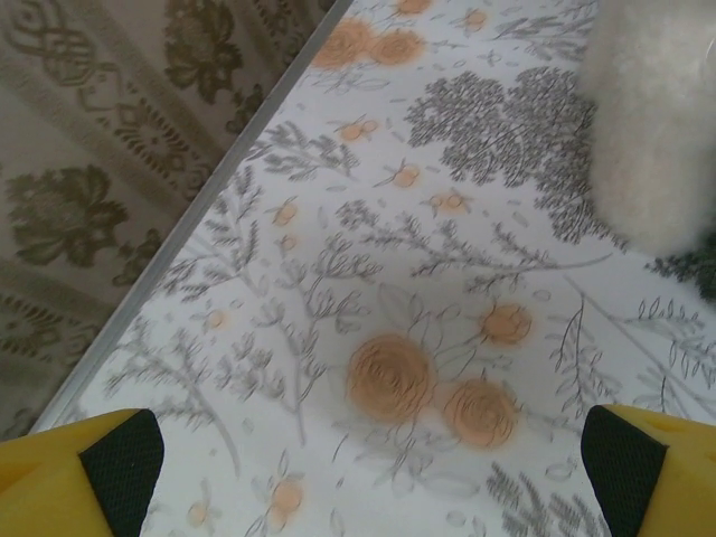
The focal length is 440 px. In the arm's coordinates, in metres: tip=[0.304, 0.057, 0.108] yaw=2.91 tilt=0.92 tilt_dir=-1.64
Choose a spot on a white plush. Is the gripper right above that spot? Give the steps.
White plush: pixel (660, 123)
Where the gripper would land: (419, 452)
Gap right in the image: about 0.098 m
Gap up in the image: about 0.100 m
Image right, in the arm's axes = (cos(yaw), sin(yaw)) = (cos(2.91), sin(2.91)) = (-0.973, 0.230)
Image up, in the arm's axes = (-sin(yaw), cos(yaw)) = (-0.230, -0.973)
Move = gap right * image right + gap up * image up = 0.098 * (-0.973, 0.230) + 0.100 * (-0.230, -0.973) = (-0.118, -0.075) m
New position = tip + move = (0.304, 0.057) + (-0.118, -0.075) = (0.186, -0.018) m
Length of the move = sqrt((-0.118)^2 + (-0.075)^2) = 0.140 m
Lined up (within 0.02 m)? 0.140 >= 0.02, so no
